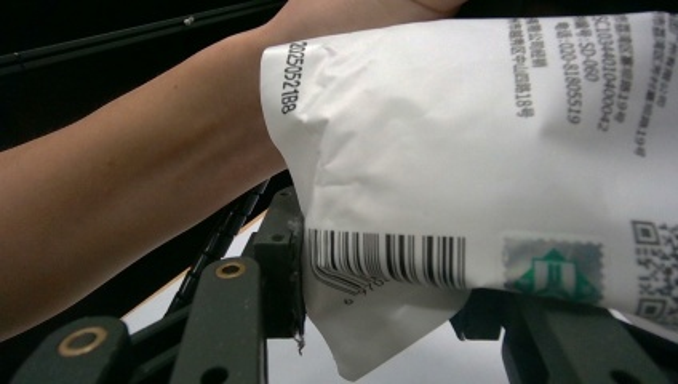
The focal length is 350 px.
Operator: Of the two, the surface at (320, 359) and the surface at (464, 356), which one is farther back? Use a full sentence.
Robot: Between the surface at (320, 359) and the surface at (464, 356), the object deeper in the scene is the surface at (320, 359).
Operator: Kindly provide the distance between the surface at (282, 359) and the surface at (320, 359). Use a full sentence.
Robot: Measured in 3D, the distance from the surface at (282, 359) to the surface at (320, 359) is 0.031m.
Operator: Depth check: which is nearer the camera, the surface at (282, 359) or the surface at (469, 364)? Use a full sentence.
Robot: Weighing the surface at (282, 359) against the surface at (469, 364) for camera distance, the nearer is the surface at (469, 364).
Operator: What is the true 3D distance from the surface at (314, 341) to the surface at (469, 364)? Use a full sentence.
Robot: As the crow flies, the surface at (314, 341) to the surface at (469, 364) is 0.109m.
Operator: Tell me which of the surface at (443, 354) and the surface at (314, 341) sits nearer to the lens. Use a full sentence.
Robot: From the camera's viewpoint, the closer of the surface at (443, 354) and the surface at (314, 341) is the surface at (443, 354).
